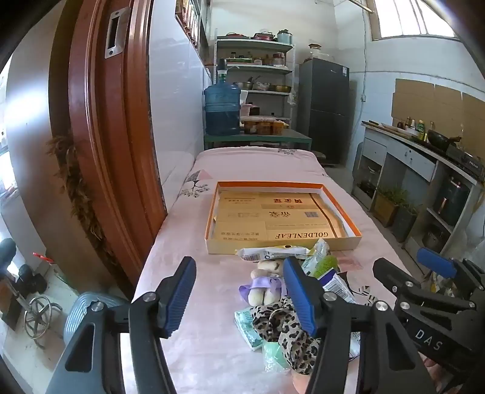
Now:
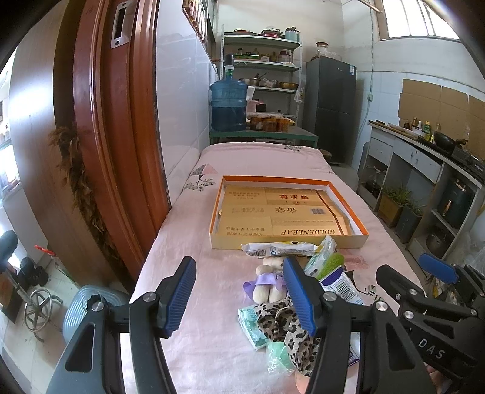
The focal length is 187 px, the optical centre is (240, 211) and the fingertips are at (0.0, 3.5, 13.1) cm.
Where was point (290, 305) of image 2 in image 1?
[283, 307]
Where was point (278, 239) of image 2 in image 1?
[271, 244]
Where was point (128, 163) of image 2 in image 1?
[124, 171]
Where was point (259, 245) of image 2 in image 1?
[253, 250]
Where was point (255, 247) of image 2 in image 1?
[249, 251]
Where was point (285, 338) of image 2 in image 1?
[279, 338]
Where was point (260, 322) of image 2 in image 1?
[255, 323]
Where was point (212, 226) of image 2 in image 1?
[207, 232]
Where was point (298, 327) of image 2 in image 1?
[290, 328]
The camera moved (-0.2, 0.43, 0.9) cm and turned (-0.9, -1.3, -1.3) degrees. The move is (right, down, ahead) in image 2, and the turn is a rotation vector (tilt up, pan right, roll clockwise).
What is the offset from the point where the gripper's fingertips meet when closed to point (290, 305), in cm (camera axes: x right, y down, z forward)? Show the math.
In image 1: (283, 307)
Lens distortion: too large to triangulate
Estimated depth ≈ 15.9 cm
Right of the camera ≈ 4.8 cm
Down from the camera ≈ 9.0 cm
From the fingertips = (right, down, depth) - fingertips = (4.8, 9.0, 15.9) - (0.0, 3.5, 13.1) = (4.8, 5.5, 2.8) cm
If I closed now, would that point be between the fingertips? no
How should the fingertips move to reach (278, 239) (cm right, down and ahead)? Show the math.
In image 1: (271, 244)
Lens distortion: small
Corrected for the turn = (271, 244) rotated by (0.9, 1.3, 1.3) degrees = (275, 242)
Shift in x = 275 - 278 = -3 px, too small to triangulate
Estimated depth ≈ 29.9 cm
Right of the camera = (x - centre x) · depth / focal length = (278 - 240) · 29.9 / 187 = 6.1 cm
Down from the camera = (y - centre y) · depth / focal length = (239 - 211) · 29.9 / 187 = 4.5 cm
From the fingertips = (right, down, depth) - fingertips = (6.1, 4.5, 29.9) - (0.0, 3.5, 13.1) = (6.1, 1.0, 16.8) cm
If I closed now, would that point be between the fingertips? no
